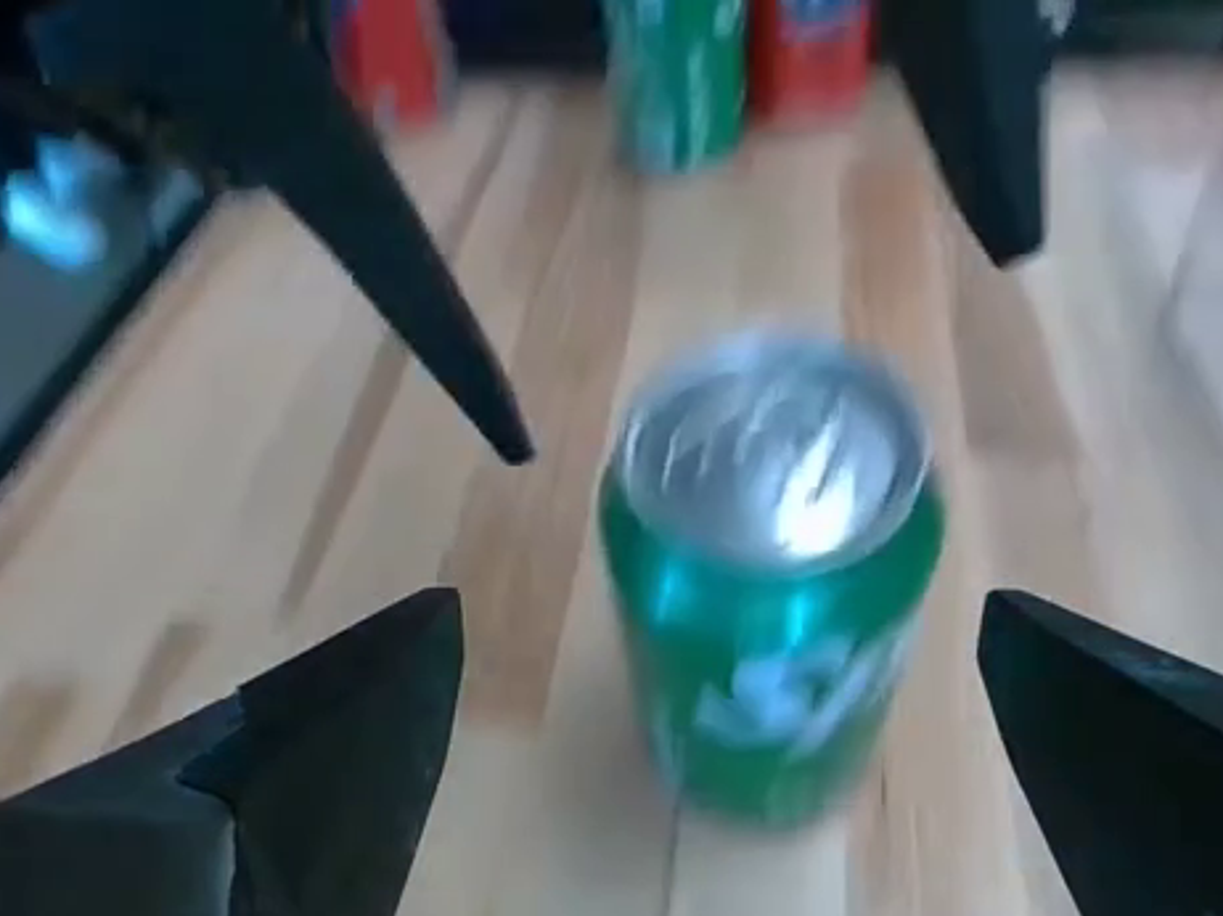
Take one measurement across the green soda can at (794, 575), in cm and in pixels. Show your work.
Real span ≈ 5.7 cm
Opposite edges: (621, 614), (941, 542)
Span in pixels = sqrt((941 - 621)^2 + (614 - 542)^2) = 328 px
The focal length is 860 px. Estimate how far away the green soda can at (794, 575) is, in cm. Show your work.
Distance from the camera = focal length * real span / span in pixels = 860 * 5.7 / 328 = 14.9 cm
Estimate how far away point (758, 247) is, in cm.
38.9
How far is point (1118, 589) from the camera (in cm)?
26.2
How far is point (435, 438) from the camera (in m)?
0.331
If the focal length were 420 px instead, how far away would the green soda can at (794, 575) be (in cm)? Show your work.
Distance from the camera = focal length * real span / span in pixels = 420 * 5.7 / 328 = 7.3 cm
